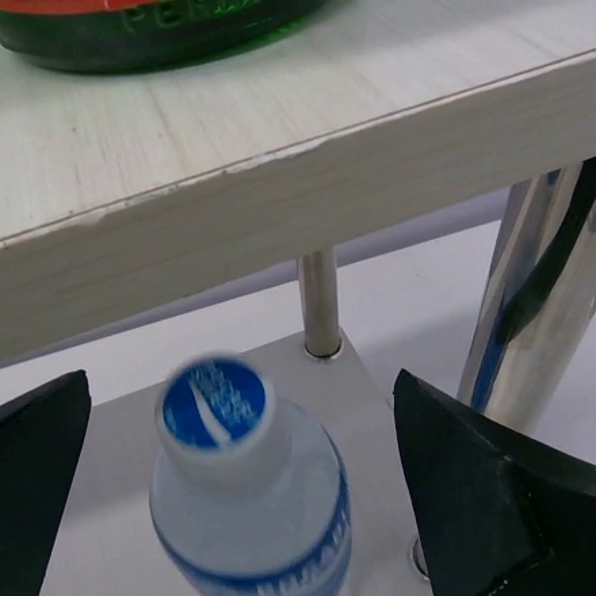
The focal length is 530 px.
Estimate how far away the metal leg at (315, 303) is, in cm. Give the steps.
True span ≈ 2.1 cm
Endpoints: (303, 305), (337, 302)
Apparent span = √((337 − 303)² + (305 − 302)²) = 34 px
Distance = focal length × true span ÷ apparent span = 530 × 2.1 ÷ 34 = 32.7 cm
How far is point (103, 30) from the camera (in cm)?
6.6
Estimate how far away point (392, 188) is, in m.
0.064
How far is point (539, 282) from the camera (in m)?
0.113
